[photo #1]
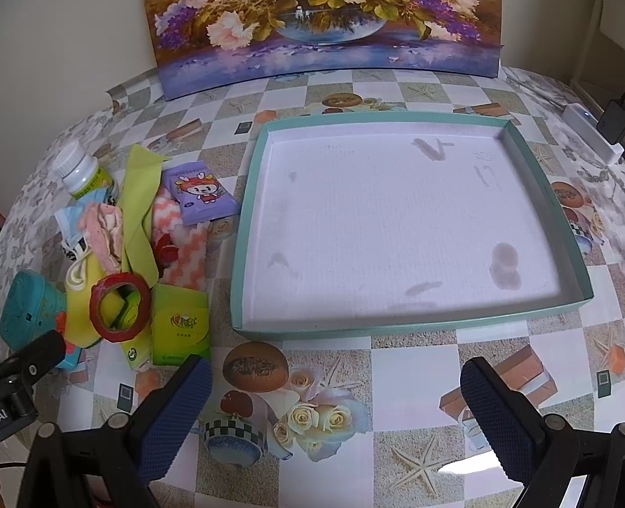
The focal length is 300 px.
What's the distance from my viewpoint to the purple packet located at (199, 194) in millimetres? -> 270
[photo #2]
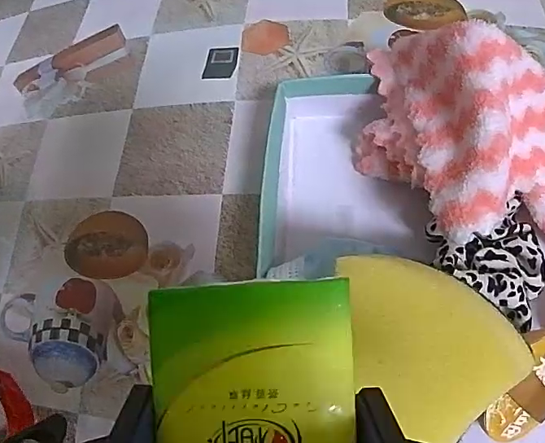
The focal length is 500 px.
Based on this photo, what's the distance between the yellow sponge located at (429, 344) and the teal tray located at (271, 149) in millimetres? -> 124
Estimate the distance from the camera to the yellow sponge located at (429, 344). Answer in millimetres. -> 148
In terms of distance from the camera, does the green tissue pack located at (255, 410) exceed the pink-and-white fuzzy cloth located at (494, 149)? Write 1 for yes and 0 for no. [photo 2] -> 0
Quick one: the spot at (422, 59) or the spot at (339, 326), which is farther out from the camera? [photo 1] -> spot at (422, 59)
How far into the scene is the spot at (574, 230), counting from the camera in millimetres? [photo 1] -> 224
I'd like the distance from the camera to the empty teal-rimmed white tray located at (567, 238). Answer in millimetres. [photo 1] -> 200
